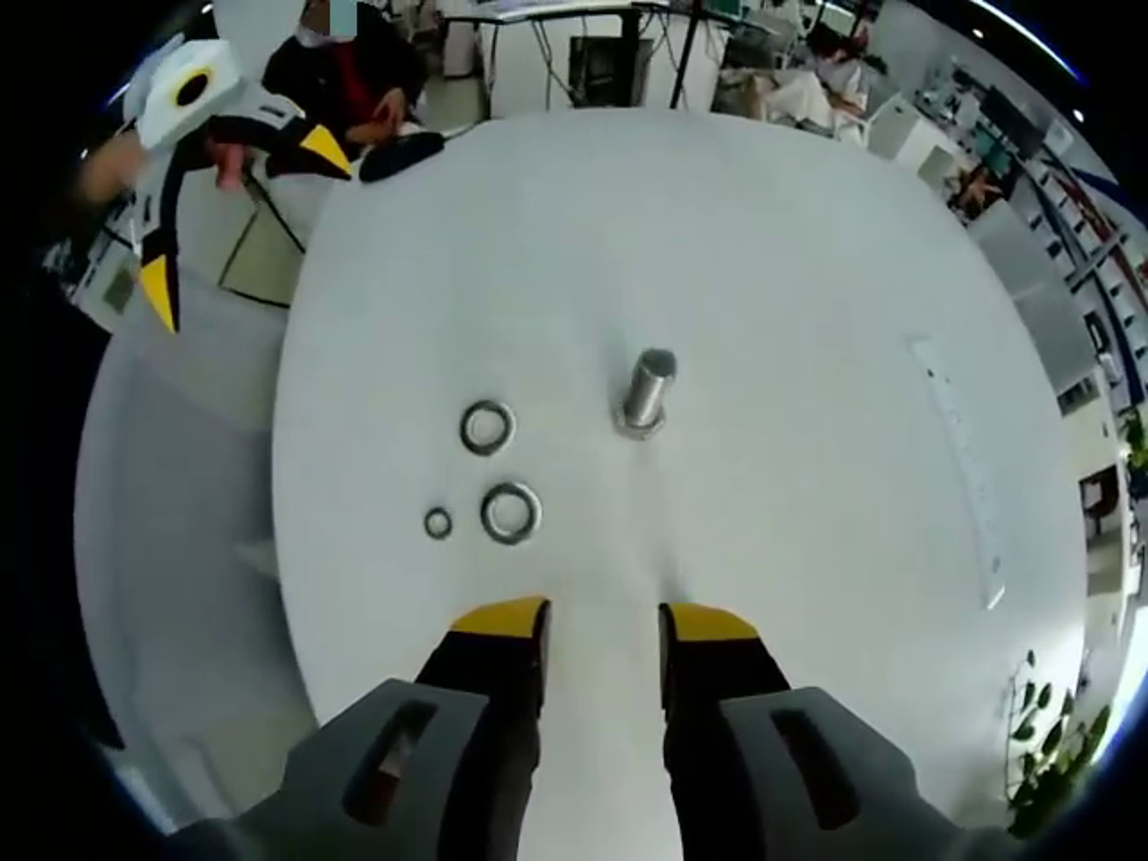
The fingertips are 7.5 centimeters off the table.
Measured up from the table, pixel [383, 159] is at 2.1 centimeters.
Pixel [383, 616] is 0.0 centimeters above the table.
